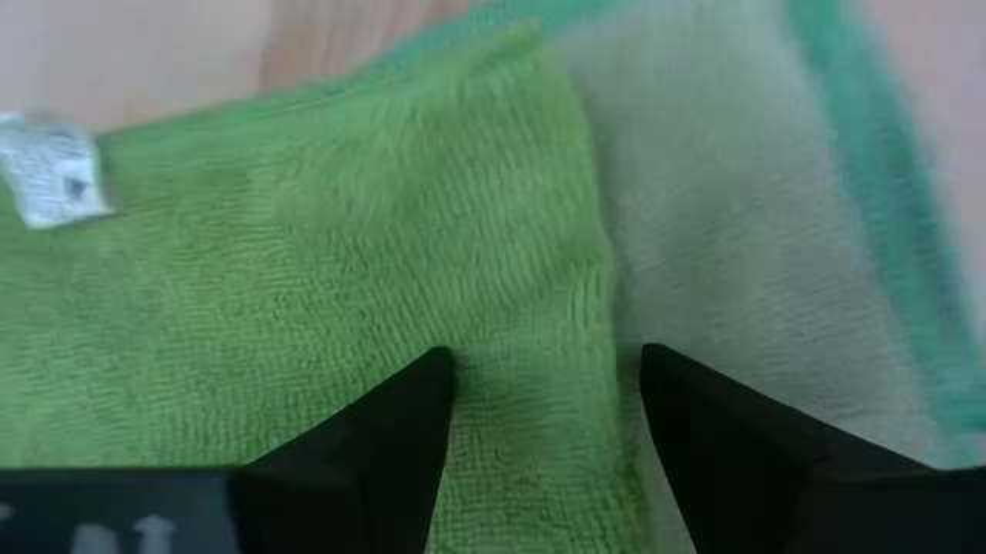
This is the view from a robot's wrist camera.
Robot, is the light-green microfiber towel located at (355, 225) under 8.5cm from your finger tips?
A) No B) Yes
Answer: B
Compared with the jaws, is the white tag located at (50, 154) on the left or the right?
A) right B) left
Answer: B
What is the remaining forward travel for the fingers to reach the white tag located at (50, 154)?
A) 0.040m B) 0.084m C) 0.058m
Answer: A
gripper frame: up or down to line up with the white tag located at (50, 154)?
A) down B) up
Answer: B
